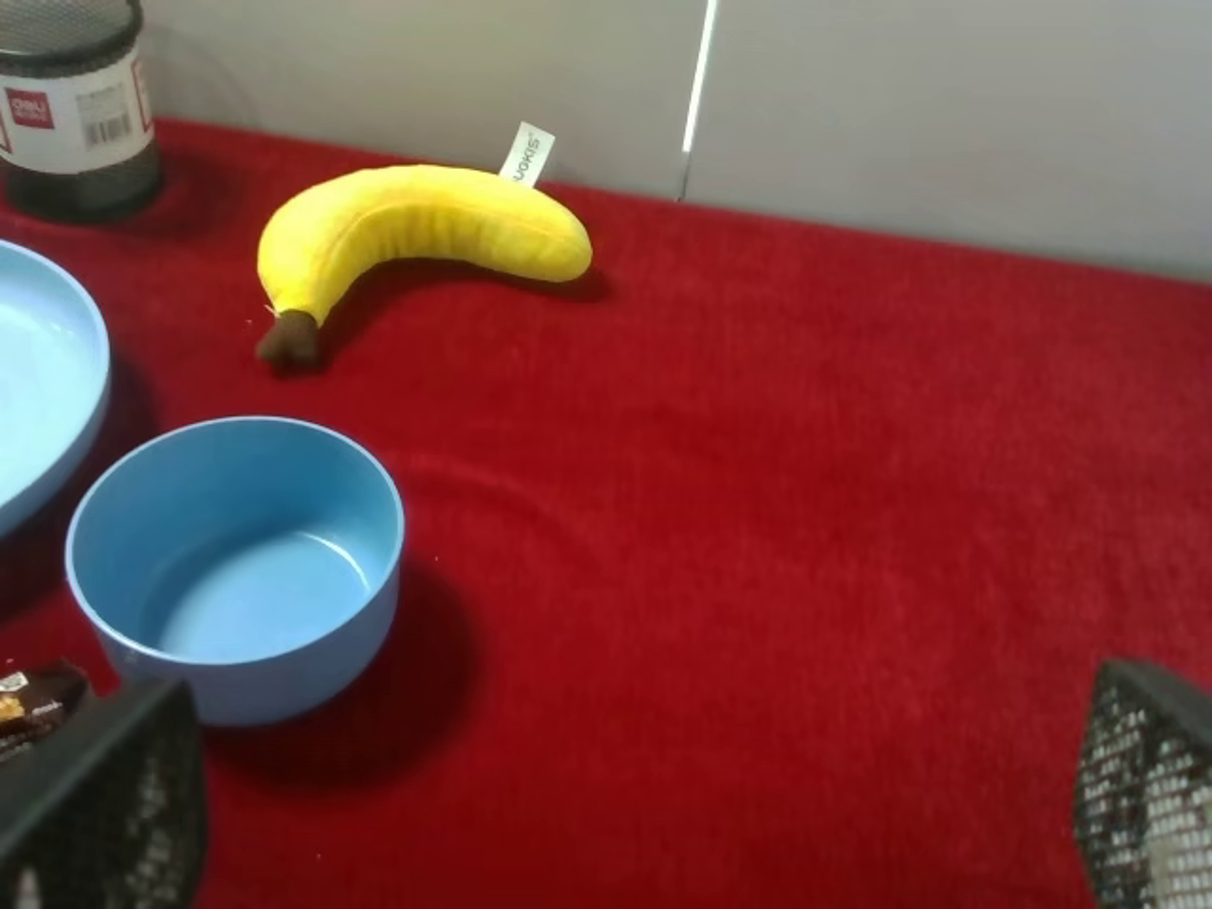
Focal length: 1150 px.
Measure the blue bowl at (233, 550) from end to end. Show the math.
True span ≈ 10.7 cm
Edge pixels: (67, 570), (398, 570)
Span in the image = 398 - 67 = 331 px
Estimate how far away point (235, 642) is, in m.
0.43
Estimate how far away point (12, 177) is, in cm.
58.9
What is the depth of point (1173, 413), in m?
0.59
